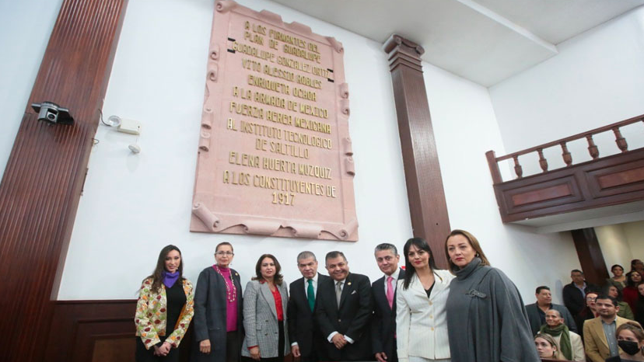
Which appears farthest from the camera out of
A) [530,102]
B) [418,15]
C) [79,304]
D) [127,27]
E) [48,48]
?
[530,102]

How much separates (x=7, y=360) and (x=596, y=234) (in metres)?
8.52

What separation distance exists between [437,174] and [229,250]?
322 centimetres

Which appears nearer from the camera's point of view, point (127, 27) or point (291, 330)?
point (291, 330)

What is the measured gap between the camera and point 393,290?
104 inches

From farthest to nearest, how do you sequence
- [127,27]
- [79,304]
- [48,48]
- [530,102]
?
[530,102], [127,27], [48,48], [79,304]

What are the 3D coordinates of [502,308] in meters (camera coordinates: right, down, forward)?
(0.89, 0.63, 1.76)

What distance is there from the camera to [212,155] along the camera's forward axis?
12.0ft

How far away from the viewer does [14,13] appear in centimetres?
338

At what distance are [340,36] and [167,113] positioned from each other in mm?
2964

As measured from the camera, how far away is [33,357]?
241 cm

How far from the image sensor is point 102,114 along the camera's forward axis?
3.32m

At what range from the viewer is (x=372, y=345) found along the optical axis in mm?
2553

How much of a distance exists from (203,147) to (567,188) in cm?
483

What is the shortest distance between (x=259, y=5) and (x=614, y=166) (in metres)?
5.10

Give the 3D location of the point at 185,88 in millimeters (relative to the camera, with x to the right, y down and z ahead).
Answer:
(-1455, -982, 3832)

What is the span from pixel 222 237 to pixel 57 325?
1382 mm

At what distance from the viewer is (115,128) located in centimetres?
334

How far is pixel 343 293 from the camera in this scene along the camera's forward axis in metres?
2.69

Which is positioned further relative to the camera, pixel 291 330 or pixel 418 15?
pixel 418 15

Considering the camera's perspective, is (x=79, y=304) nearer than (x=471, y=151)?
Yes

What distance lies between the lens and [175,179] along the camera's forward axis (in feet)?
11.3

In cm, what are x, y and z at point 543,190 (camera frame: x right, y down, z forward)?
(322, 14, 521)
